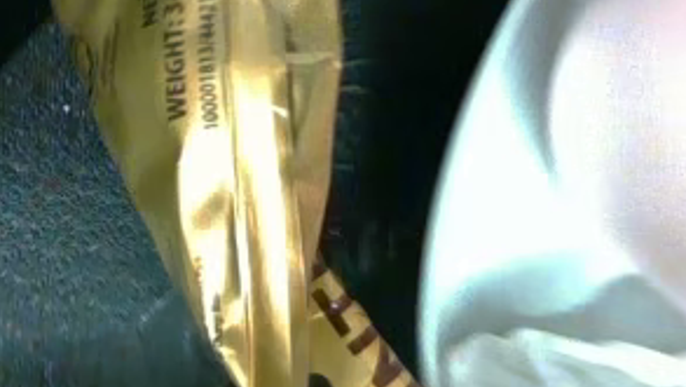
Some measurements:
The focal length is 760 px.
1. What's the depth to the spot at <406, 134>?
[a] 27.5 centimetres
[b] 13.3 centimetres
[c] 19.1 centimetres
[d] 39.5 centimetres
b
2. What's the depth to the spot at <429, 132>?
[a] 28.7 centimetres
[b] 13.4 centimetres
b
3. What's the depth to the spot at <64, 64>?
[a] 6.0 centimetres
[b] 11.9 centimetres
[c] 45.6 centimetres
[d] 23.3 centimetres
b
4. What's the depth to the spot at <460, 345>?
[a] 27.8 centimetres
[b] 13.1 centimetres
b
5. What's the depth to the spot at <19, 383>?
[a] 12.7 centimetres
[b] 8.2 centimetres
a
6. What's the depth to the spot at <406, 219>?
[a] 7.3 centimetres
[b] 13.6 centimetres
b
